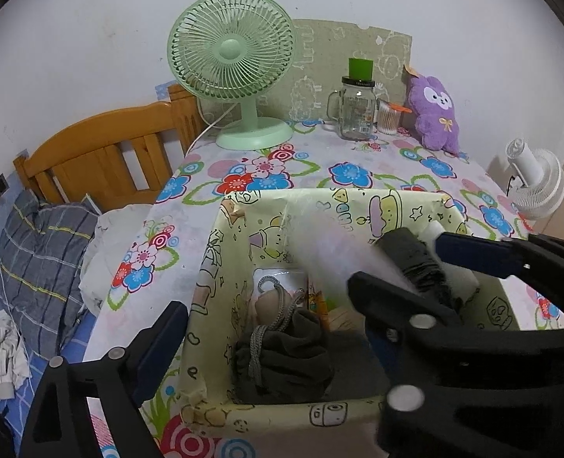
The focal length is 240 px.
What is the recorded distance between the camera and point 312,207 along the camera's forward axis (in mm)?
184

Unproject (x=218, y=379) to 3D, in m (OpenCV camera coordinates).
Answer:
(-0.034, 0.082, 0.109)

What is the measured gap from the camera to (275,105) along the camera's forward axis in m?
0.576

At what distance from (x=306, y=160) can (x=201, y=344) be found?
38.3 cm

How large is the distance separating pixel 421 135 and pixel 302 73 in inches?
13.23

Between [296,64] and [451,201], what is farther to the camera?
[296,64]

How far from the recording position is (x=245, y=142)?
1.526 feet

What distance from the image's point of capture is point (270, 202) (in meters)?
0.183

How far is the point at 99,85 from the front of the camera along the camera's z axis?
1.507ft

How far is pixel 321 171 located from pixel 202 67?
26.9 cm

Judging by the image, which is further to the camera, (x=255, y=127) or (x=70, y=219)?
(x=70, y=219)

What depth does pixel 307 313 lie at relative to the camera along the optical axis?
138 mm

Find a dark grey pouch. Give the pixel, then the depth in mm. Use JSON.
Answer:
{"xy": [284, 356], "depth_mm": 121}

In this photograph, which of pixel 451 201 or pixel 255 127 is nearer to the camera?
pixel 451 201

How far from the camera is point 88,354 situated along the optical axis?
166mm

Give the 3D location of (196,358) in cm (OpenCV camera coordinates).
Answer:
(-4.0, 6.1, 9.6)

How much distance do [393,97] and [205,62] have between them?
501mm

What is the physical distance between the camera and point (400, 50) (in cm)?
44.3
